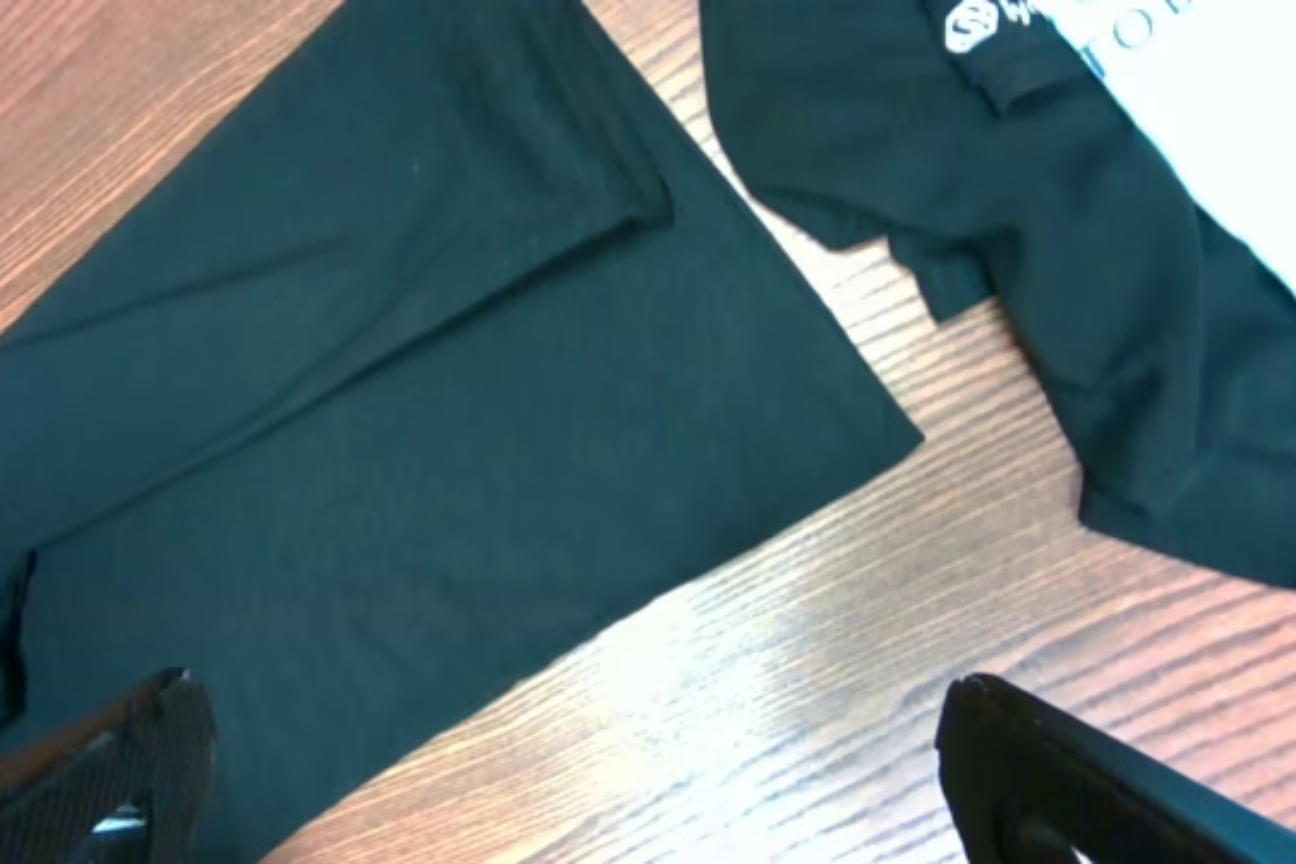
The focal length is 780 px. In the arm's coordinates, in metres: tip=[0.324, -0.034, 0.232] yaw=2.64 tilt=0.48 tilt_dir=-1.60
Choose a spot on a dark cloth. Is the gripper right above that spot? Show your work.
Dark cloth: at (440, 380)
Where the gripper would land: (706, 507)
Offset right in the image: about -0.122 m
Offset up in the image: about 0.055 m
Image right, in the arm's axes = (cos(yaw), sin(yaw)) = (cos(2.64), sin(2.64)) = (-0.877, 0.481)
Image up, in the arm's axes = (-sin(yaw), cos(yaw)) = (-0.481, -0.877)
Move = offset right * image right + offset up * image up = -0.122 * (-0.877, 0.481) + 0.055 * (-0.481, -0.877) = (0.081, -0.107) m
New position = tip + move = (0.324, -0.034) + (0.081, -0.107) = (0.405, -0.141) m
Length of the move = sqrt(0.081^2 + (-0.107)^2) = 0.134 m
Lined up (within 0.02 m)? 0.134 >= 0.02, so no
